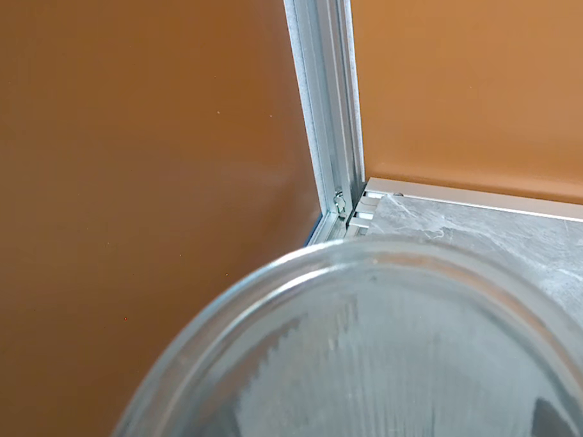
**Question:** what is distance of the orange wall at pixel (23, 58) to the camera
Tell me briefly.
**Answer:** Measured from the camera, the orange wall at pixel (23, 58) is 0.182 m away.

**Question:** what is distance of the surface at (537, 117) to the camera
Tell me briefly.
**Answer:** Measured from the camera, the surface at (537, 117) is 0.331 m away.

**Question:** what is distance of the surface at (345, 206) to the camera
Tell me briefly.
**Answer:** Measured from the camera, the surface at (345, 206) is 0.428 m away.

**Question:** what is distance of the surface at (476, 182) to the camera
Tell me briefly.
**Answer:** Measured from the camera, the surface at (476, 182) is 0.399 m away.

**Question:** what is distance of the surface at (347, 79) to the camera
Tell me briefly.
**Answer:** Measured from the camera, the surface at (347, 79) is 0.380 m away.

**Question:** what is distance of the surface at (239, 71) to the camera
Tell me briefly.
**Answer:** Measured from the camera, the surface at (239, 71) is 0.296 m away.

